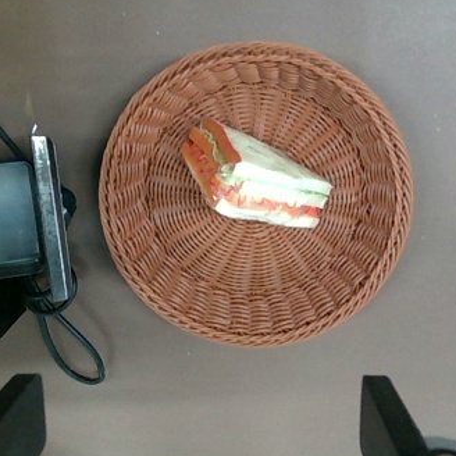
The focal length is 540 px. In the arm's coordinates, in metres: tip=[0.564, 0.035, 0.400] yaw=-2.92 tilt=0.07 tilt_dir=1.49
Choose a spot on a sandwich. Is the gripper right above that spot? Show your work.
Sandwich: at (256, 180)
Where the gripper would land: (236, 198)
Offset right in the image ~ 0.015 m
Offset up in the image ~ 0.014 m
Image right, in the arm's axes = (cos(yaw), sin(yaw)) = (cos(-2.92), sin(-2.92)) = (-0.976, -0.220)
Image up, in the arm's axes = (-sin(yaw), cos(yaw)) = (0.220, -0.976)
Move = offset right * image right + offset up * image up = 0.015 * (-0.976, -0.220) + 0.014 * (0.220, -0.976) = (-0.012, -0.017) m
Target = tip + move = (0.564, 0.035) + (-0.012, -0.017) = (0.552, 0.018) m
Length of the move = sqrt((-0.012)**2 + (-0.017)**2) = 0.021 m
Lined up (within 0.02 m)? 0.021 >= 0.02, so no
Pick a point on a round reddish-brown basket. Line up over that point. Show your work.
Round reddish-brown basket: at (256, 288)
Where the gripper would land: (236, 198)
Offset right in the image ~ 0.015 m
Offset up in the image ~ -0.122 m
Image right, in the arm's axes = (cos(yaw), sin(yaw)) = (cos(-2.92), sin(-2.92)) = (-0.976, -0.220)
Image up, in the arm's axes = (-sin(yaw), cos(yaw)) = (0.220, -0.976)
Move = offset right * image right + offset up * image up = 0.015 * (-0.976, -0.220) + (-0.122) * (0.220, -0.976) = (-0.041, 0.116) m
Target = tip + move = (0.564, 0.035) + (-0.041, 0.116) = (0.523, 0.151) m
Length of the move = sqrt((-0.041)**2 + 0.116**2) = 0.123 m
Lined up to begin with (within 0.02 m)? 0.123 >= 0.02, so no
